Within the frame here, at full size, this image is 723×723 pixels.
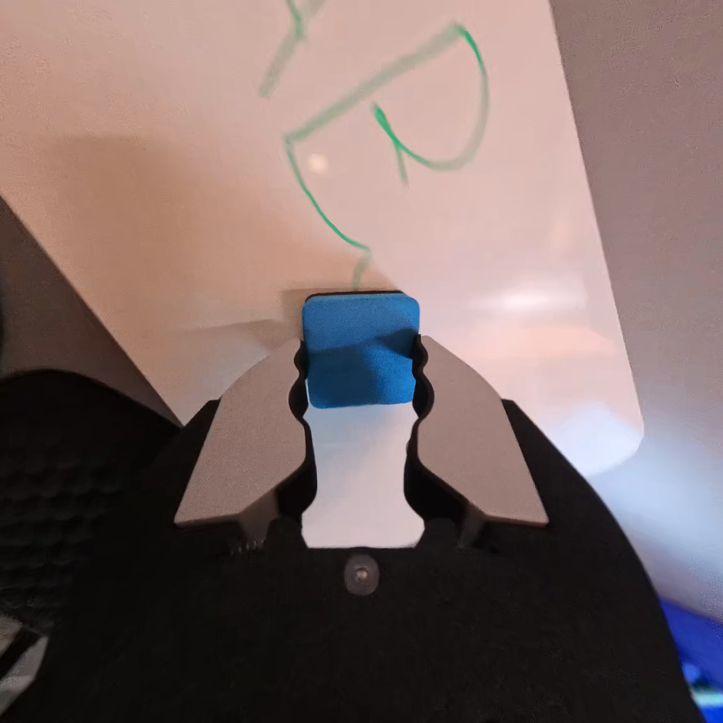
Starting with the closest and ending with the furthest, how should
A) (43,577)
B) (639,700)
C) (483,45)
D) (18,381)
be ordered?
(639,700) < (483,45) < (18,381) < (43,577)

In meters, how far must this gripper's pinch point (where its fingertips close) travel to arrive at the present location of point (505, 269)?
0.078

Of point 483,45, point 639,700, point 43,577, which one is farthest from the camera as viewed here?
point 43,577

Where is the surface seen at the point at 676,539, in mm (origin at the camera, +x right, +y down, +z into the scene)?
(209, 118, 201)

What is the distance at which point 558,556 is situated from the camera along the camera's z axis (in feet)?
0.182

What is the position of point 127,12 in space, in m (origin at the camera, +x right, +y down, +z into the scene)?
(-0.089, -0.132, 0.115)

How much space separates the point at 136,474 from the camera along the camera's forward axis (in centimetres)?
15.6

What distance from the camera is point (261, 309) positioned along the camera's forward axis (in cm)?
15.0

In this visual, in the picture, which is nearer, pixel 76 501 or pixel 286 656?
pixel 286 656

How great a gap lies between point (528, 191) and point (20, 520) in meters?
0.306

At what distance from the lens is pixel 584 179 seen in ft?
0.441

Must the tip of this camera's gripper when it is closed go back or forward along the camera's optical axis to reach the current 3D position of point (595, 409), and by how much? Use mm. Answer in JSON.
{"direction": "forward", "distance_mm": 25}

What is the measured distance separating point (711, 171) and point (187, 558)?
236mm

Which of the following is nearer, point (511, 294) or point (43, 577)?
point (511, 294)

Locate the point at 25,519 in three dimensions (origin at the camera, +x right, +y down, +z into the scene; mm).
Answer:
(-181, 85, 163)

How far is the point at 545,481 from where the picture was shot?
0.224 ft

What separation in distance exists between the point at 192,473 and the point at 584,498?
0.087 metres

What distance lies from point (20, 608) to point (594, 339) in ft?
1.209

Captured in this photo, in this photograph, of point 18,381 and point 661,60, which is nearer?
point 661,60

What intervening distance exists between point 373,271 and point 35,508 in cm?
21.6

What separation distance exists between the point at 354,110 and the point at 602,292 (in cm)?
14.2

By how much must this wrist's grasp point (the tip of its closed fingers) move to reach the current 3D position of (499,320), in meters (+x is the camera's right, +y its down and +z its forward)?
(0.070, -0.013, 0.009)

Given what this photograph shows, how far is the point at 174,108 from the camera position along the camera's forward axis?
12.4cm

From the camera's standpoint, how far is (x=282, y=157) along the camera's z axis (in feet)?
0.427

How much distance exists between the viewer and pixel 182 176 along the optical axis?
0.431 feet

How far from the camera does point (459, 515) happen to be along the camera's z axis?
0.065 m

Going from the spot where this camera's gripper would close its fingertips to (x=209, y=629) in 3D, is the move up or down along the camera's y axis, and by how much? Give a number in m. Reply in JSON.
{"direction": "down", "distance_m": 0.047}
